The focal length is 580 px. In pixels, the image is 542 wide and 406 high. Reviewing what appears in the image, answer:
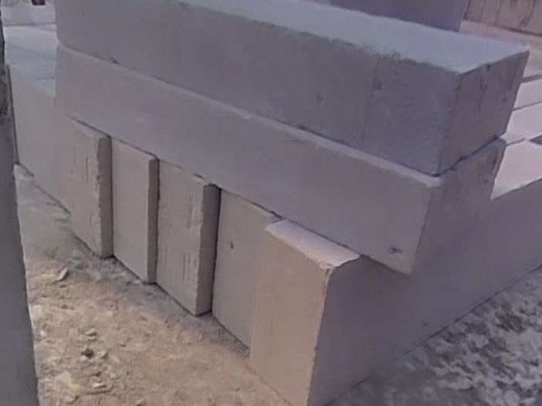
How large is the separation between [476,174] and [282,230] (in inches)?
8.55

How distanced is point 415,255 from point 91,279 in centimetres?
51.6

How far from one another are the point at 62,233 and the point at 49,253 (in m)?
0.073

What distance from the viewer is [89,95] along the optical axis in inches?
32.16

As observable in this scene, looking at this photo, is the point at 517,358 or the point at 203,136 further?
the point at 517,358

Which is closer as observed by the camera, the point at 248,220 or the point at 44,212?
the point at 248,220

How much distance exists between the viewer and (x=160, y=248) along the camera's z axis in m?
0.833

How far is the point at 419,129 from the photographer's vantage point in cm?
53.1

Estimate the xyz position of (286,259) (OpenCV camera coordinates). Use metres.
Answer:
(0.016, 0.058, 0.590)

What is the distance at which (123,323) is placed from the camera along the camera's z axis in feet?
2.540

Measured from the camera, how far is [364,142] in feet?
1.889

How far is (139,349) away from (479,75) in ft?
1.686

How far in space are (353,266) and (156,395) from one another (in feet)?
0.900

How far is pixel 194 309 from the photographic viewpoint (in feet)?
2.608

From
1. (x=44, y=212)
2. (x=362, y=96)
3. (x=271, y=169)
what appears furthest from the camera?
(x=44, y=212)

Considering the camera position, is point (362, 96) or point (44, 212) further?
point (44, 212)

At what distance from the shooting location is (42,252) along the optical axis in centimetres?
89.8

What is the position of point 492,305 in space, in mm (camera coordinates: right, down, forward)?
(347, 160, 905)

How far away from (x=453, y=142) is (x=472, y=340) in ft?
1.298

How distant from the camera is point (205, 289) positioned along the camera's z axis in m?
0.787

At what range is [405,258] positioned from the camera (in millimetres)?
559

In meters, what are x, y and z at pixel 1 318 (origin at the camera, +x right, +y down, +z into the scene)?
(-0.118, 0.051, 0.254)

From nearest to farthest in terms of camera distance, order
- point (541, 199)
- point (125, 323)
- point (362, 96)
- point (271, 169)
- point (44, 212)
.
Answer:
point (362, 96) → point (271, 169) → point (125, 323) → point (541, 199) → point (44, 212)
